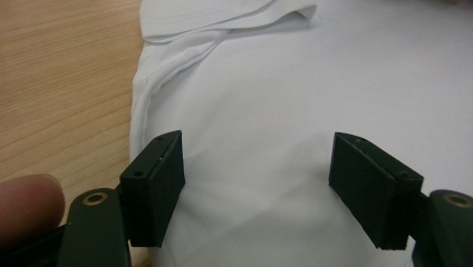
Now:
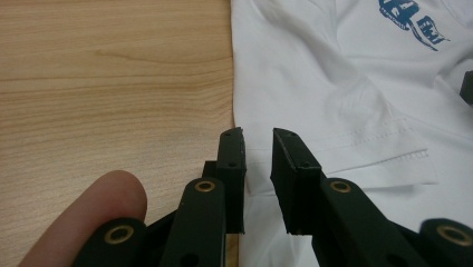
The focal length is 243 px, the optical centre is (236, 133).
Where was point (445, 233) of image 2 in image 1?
on the gripper
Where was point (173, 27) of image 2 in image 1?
out of view
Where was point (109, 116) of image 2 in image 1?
[107, 30]
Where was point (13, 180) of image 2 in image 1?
[50, 72]
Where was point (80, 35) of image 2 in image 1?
out of view
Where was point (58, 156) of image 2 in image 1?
[76, 56]
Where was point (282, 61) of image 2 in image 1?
out of view
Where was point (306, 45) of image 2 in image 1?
out of view
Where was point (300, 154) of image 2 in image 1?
on the gripper
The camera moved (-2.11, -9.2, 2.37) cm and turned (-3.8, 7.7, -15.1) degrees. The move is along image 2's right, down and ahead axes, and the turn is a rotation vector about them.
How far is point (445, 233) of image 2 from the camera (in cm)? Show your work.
Match in image 1: it moves with the camera, so can't triangulate
Depth: about 5.4 cm
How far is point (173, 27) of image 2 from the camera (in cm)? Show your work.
Match in image 1: out of view, so can't triangulate
Depth: about 15.1 cm
